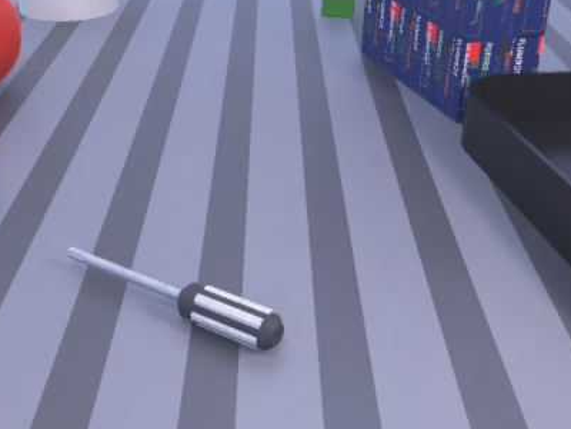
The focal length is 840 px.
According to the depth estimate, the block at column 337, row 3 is 74.7 centimetres from the camera.
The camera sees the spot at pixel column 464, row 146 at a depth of 50.3 centimetres.
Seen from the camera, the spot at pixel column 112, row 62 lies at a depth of 63.1 centimetres.
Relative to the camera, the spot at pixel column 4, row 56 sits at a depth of 54.7 centimetres.
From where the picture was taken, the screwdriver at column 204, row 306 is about 33.0 centimetres away.
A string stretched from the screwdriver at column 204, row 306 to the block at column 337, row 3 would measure 47.9 centimetres.
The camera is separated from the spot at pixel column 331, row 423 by 29.3 centimetres.
